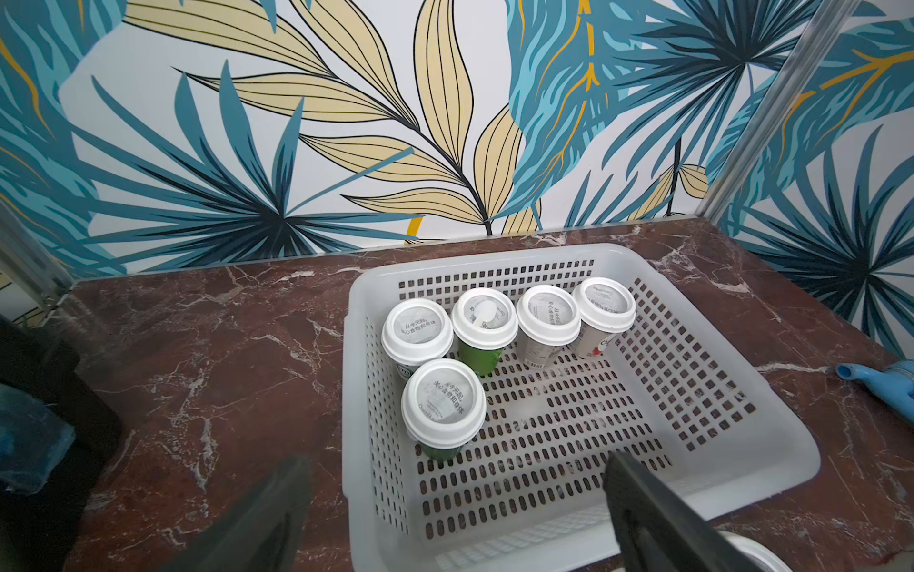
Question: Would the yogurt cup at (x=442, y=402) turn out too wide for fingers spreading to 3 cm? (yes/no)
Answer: yes

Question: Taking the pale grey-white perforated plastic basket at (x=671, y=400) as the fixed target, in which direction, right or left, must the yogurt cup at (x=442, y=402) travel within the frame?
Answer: right

